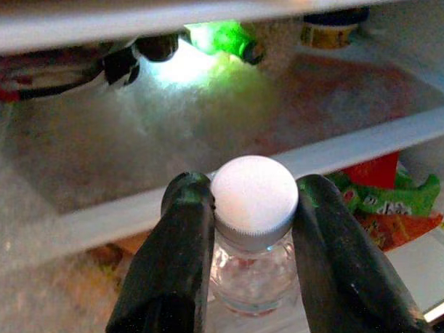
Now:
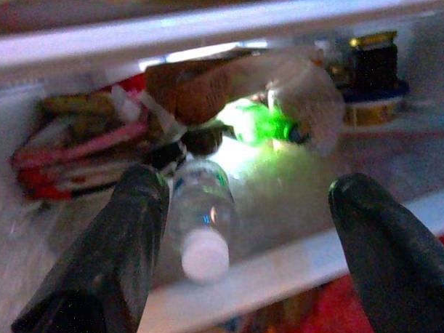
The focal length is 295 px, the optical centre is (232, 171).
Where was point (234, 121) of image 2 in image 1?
[191, 27]
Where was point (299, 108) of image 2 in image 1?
[257, 27]
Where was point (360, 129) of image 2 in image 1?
[314, 52]
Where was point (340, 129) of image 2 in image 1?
[294, 50]
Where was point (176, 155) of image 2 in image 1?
[129, 65]
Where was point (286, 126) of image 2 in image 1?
[243, 42]
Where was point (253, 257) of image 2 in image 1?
hidden
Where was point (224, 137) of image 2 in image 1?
[180, 40]
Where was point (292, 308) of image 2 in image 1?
hidden
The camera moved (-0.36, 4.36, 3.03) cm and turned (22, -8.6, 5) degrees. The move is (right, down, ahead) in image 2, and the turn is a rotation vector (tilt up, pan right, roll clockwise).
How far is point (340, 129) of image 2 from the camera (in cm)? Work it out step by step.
In image 1: (294, 50)
Lens distortion: small
Without the rotation = (294, 50) rotated by (-22, 8.6, -5) degrees = (330, 161)
Shift in y = 161 - 129 = 32 px
Pixels from centre = 161 - 171 = -10 px
Depth = (focal length × move down - pixels from centre × move ahead) / shift = (295 × 4.36 - (-10) × 3.03) / 32 = (1286.2 - (-30.3)) / 32 = 1316.5 / 32 = 41.1 cm
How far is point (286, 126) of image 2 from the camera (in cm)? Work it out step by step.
In image 1: (243, 42)
Lens distortion: small
Without the rotation = (243, 42) rotated by (-22, 8.6, -5) degrees = (280, 160)
Shift in y = 160 - 126 = 34 px
Pixels from centre = 160 - 171 = -11 px
Depth = (focal length × move down - pixels from centre × move ahead) / shift = (295 × 4.36 - (-11) × 3.03) / 34 = (1286.2 - (-33.33)) / 34 = 1319.53 / 34 = 38.8 cm
